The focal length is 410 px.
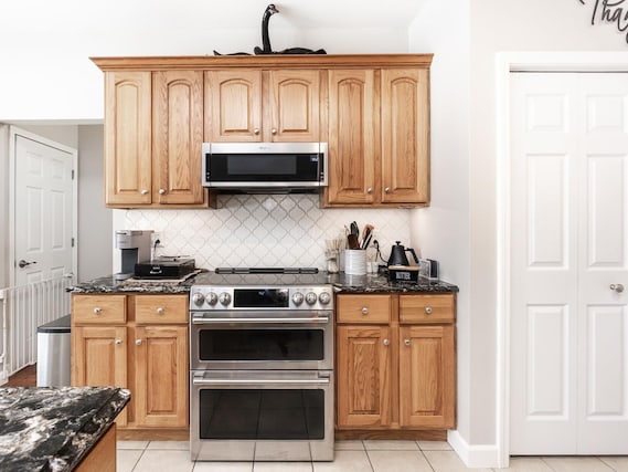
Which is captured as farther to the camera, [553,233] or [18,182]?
[18,182]

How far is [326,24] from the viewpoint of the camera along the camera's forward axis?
3.08 metres

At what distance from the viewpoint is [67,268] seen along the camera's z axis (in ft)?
13.9

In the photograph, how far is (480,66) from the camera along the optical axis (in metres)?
2.24

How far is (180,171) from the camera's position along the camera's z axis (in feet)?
8.91

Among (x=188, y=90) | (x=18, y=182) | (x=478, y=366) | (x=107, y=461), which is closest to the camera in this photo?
(x=107, y=461)

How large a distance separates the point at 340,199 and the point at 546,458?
1909 millimetres

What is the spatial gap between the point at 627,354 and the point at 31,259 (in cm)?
452

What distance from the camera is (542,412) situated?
2299 millimetres

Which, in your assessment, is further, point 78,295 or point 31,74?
point 31,74

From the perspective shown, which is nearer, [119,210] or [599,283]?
[599,283]

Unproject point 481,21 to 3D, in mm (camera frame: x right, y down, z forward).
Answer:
(907, -1161, 2236)

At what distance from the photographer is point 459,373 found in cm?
236

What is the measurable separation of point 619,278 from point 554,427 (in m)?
0.90

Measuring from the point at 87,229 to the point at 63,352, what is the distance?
7.51 ft

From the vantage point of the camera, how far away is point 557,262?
2.29 meters

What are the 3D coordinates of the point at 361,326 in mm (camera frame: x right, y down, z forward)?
(275, 529, 2386)

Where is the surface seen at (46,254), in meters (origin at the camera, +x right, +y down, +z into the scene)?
(-2.60, 0.18, 3.86)

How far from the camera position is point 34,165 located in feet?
11.9

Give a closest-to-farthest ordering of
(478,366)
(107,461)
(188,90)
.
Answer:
(107,461), (478,366), (188,90)

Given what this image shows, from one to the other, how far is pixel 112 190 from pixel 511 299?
8.44ft

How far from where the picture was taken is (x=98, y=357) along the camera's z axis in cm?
234

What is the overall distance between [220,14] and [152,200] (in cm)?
142
